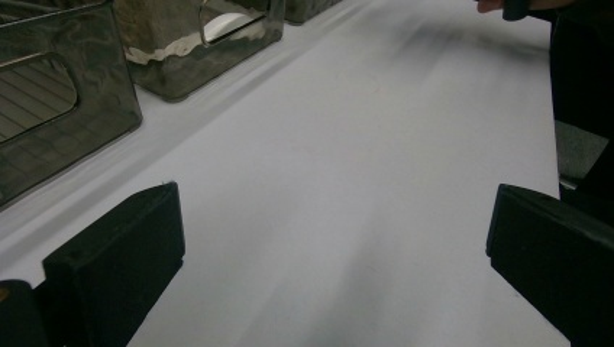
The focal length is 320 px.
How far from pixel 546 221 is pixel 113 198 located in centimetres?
18.6

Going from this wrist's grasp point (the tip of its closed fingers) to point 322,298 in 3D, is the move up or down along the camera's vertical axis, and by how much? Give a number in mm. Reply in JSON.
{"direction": "down", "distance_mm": 51}

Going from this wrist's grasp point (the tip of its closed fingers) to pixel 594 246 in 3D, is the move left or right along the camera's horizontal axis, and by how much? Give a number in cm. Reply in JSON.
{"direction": "right", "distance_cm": 4.7}

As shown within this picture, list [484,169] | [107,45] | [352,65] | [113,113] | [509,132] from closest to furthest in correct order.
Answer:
[107,45]
[113,113]
[484,169]
[509,132]
[352,65]

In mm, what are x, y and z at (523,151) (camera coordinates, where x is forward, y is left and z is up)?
(242, -168, 18)

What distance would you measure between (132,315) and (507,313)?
164 mm

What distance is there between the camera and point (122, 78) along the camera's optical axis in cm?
17.9

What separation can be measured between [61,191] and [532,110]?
36.6cm

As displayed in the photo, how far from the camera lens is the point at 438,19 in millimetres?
412

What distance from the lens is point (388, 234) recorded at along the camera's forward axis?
17.4cm

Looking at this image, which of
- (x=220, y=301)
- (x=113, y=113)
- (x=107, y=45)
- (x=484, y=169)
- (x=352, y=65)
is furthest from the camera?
(x=352, y=65)

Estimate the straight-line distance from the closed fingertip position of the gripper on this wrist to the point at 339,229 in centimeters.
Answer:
6.4

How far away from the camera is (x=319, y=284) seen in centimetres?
15.0

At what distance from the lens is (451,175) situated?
0.213 m

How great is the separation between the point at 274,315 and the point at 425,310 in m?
0.071

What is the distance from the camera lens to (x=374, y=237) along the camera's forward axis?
17.2cm

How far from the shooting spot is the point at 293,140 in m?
0.217

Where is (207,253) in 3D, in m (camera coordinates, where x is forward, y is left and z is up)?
(0.154, 0.049, -0.039)

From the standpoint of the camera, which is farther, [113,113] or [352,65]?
[352,65]

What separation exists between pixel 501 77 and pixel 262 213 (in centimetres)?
29.7

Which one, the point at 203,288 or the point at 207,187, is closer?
the point at 203,288

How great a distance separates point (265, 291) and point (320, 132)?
0.121 meters

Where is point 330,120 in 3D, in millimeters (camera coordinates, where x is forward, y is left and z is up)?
(238, -18, 40)

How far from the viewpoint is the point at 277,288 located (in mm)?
146

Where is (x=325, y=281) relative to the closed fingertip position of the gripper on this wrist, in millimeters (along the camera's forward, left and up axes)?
(38, 1, -44)

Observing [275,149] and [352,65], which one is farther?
[352,65]

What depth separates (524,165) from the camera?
23.1 cm
